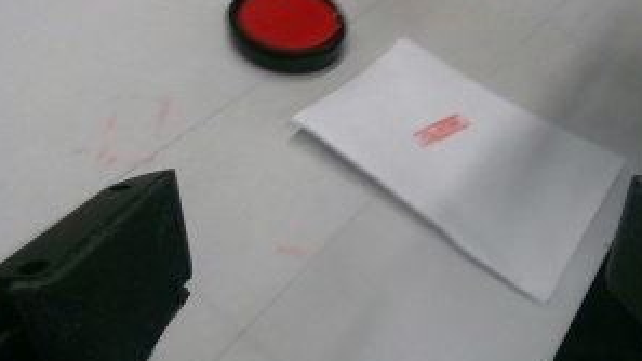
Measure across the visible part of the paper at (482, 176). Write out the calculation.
True size ≈ 15.2 cm
Endpoints: (330, 93), (584, 232)
Size in the image = √((584 - 330)² + (232 - 93)²) = 290 px
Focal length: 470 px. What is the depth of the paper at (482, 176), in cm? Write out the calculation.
Distance from the camera = focal length × true size / size in the image = 470 × 15.2 / 290 = 24.6 cm
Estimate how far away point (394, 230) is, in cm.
22.2
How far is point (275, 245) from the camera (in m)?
0.208
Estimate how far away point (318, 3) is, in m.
0.280
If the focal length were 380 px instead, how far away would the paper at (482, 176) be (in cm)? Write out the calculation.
Distance from the camera = focal length × true size / size in the image = 380 × 15.2 / 290 = 19.9 cm
